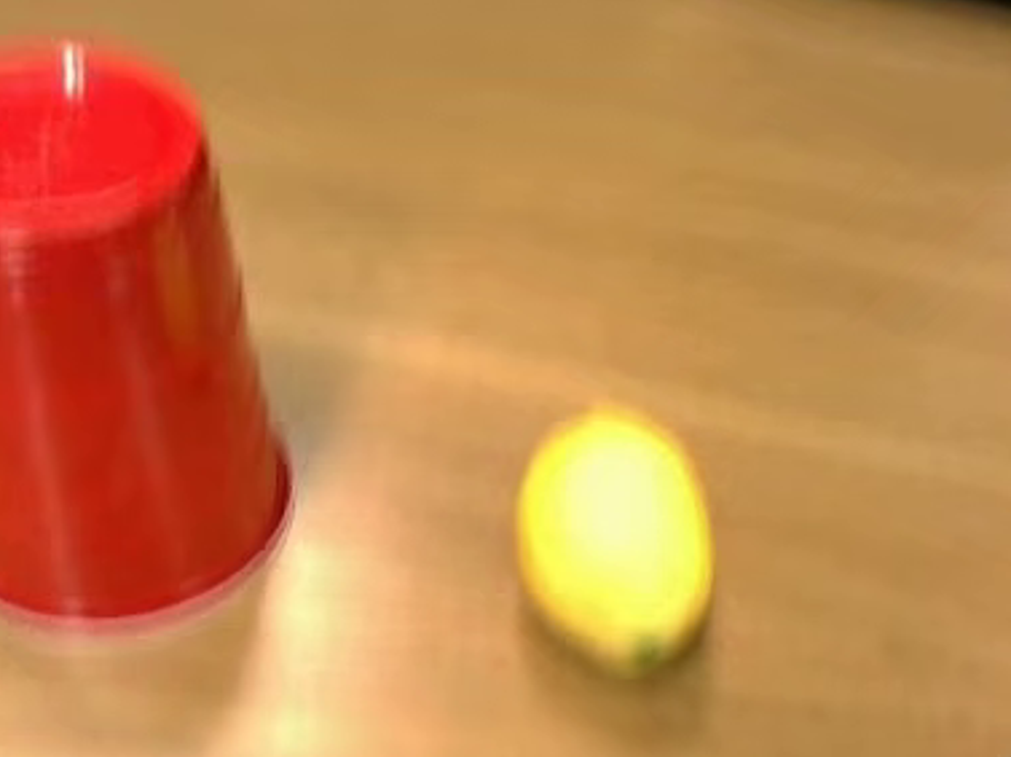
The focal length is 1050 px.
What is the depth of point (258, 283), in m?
0.35
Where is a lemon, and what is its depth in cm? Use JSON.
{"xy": [615, 532], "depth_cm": 24.9}
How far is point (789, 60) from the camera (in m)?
0.51
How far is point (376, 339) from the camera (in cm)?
34.1
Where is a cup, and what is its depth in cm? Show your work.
Pixel: (95, 422)
Opposite edges: (35, 50), (130, 624)
Size in the image = sqrt((130 - 35)**2 + (624 - 50)**2) = 582 px
True size ~ 13.3 cm
Depth = focal length * true size / size in the image = 1050 * 13.3 / 582 = 24.0 cm
